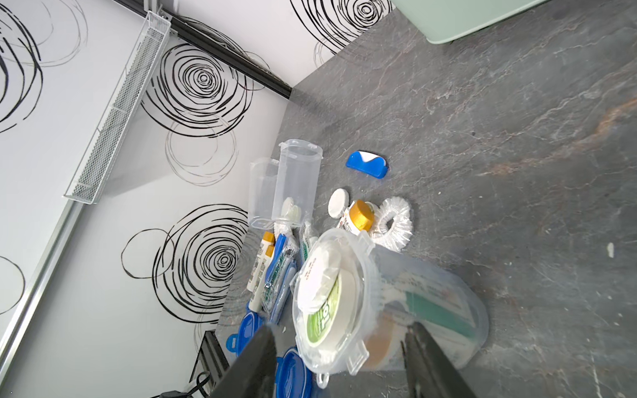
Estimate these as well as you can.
Check whether the spot at [424, 49] lies at a greater depth than the spot at [214, 92].
no

Camera distance of the spot at [259, 201]?
roughly 0.639 metres

Please tell me the depth of the spot at [285, 396] as seen from the camera.
roughly 0.424 metres

Quick one: depth of the spot at [477, 80]?
roughly 0.295 metres

What is the true 3D distance from the spot at [276, 296] to the spot at [615, 59]?
roughly 0.521 metres

how far away is the spot at [276, 296] from the camera in this shot
roughly 0.526 metres

